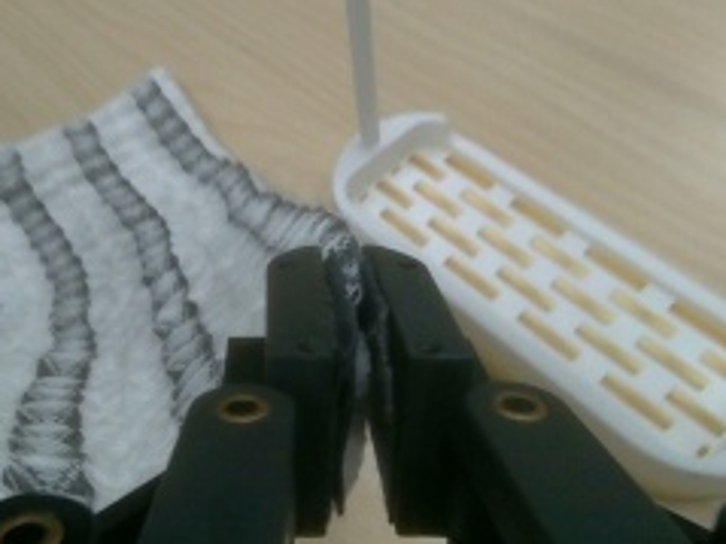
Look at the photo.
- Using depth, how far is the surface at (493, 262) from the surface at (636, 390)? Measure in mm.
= 60
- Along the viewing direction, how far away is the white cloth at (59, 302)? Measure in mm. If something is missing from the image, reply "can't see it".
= 241
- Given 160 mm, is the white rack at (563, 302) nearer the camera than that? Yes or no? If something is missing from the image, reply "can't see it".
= no
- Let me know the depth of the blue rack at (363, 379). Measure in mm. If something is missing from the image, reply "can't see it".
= can't see it
